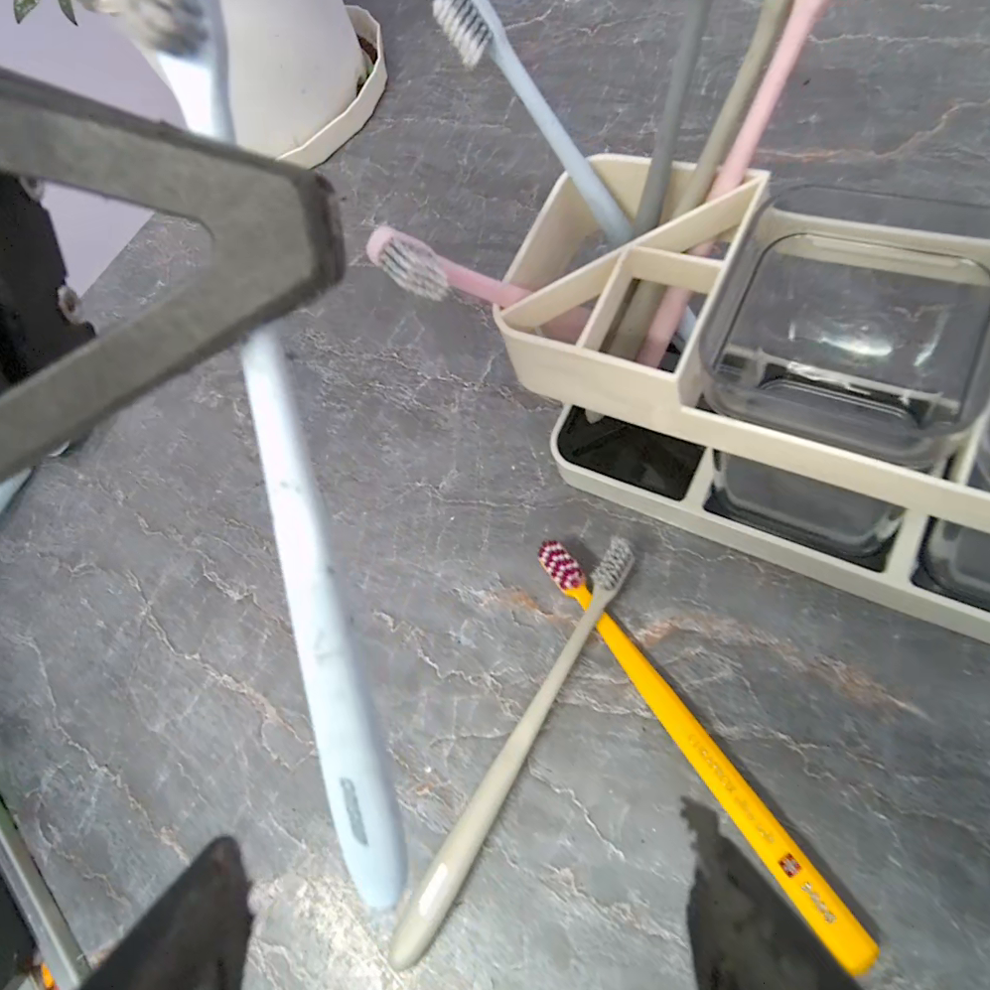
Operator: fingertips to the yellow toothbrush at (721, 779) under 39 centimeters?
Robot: Yes
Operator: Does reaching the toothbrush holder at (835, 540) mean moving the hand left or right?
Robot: That's right.
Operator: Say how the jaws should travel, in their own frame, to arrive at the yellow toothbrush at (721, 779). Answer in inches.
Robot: The fingertips will meet the yellow toothbrush at (721, 779) after a gripper-frame move of 3.8 inches right, 4.4 inches down and 4.7 inches forward.
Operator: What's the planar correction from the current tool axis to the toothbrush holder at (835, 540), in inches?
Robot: The gripper should go 5.8 inches right and 1.7 inches down.
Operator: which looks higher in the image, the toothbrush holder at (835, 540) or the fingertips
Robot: The toothbrush holder at (835, 540) is higher in the image.
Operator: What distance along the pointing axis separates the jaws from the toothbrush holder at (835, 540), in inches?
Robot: 6.7 inches forward.
